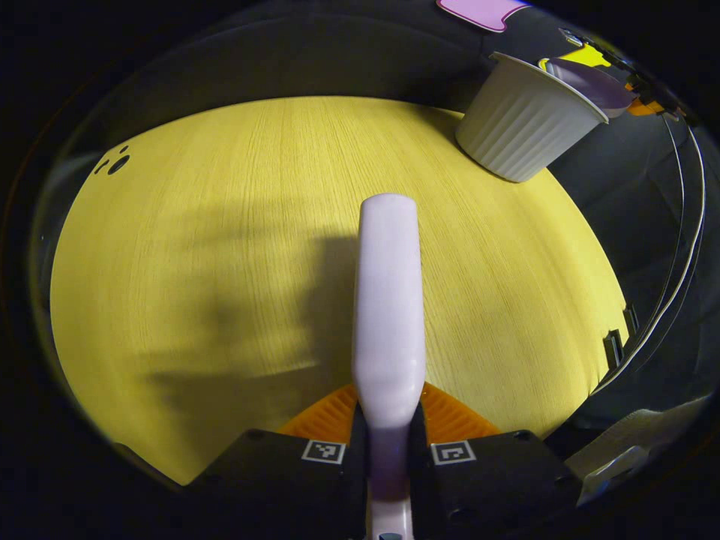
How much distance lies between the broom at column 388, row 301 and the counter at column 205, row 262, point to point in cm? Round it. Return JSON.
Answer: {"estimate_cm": 17}
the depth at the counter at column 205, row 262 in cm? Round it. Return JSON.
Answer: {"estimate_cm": 18}
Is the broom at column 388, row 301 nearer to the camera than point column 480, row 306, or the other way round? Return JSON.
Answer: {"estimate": "broom at column 388, row 301"}
